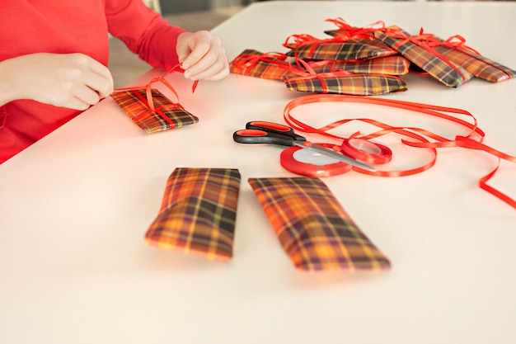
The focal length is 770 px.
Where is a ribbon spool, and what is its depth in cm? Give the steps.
Position in the image: (311, 162)
Edge pixels: (280, 157), (350, 168)
Span in the image = √((350 - 280)² + (168 - 157)²) = 71 px
Actual span ≈ 7.5 cm
Distance from the camera = focal length · actual span / span in the image = 770 · 7.5 / 71 = 81.3 cm
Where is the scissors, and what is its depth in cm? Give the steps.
Position in the image: (288, 140)
Edge pixels: (236, 130), (375, 170)
Span in the image = √((375 - 236)² + (170 - 130)²) = 145 px
Actual span ≈ 16.2 cm
Distance from the camera = focal length · actual span / span in the image = 770 · 16.2 / 145 = 86.0 cm
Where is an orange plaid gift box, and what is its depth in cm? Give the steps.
Position in the image: (315, 227)
Edge pixels: (249, 179), (381, 270)
Span in the image = √((381 - 249)² + (270 - 179)²) = 160 px
Actual span ≈ 14.4 cm
Distance from the camera = focal length · actual span / span in the image = 770 · 14.4 / 160 = 69.3 cm
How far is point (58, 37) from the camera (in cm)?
103.7
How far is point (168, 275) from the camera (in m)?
0.68
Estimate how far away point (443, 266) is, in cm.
68.7
